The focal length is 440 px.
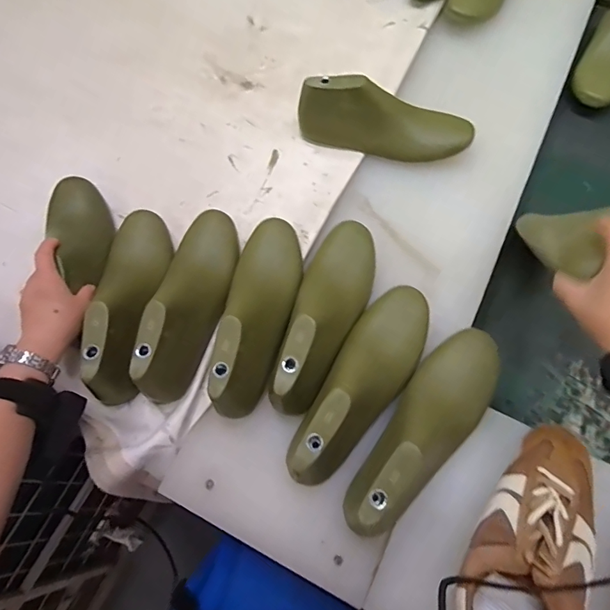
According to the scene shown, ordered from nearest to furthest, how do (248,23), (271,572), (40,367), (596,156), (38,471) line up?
(40,367) < (271,572) < (38,471) < (596,156) < (248,23)

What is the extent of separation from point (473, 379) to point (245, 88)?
0.577 m

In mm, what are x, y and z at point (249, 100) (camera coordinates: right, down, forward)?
(-90, -335, 714)

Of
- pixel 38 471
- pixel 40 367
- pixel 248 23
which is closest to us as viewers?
pixel 40 367

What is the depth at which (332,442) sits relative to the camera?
414 millimetres

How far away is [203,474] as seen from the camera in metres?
0.482

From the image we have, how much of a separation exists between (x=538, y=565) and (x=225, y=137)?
0.664m

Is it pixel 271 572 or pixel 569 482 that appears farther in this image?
pixel 271 572

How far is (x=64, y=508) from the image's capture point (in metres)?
0.698

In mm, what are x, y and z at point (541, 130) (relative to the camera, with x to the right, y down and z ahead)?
(358, -265, 662)

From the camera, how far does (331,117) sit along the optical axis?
23.93 inches

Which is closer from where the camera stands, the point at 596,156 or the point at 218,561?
the point at 218,561

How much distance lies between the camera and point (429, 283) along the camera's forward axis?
55.8cm

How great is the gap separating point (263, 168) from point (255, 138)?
0.062 meters

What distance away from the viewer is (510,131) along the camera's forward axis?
65.6 centimetres

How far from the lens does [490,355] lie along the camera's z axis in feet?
1.560

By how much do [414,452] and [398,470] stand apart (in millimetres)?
22

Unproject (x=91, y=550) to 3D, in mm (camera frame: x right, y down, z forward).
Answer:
(-421, 484, 863)

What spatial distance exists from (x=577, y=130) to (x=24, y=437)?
2.824ft

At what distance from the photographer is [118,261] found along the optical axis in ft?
1.799

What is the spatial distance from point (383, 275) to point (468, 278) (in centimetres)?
11.1

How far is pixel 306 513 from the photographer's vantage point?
46.6cm
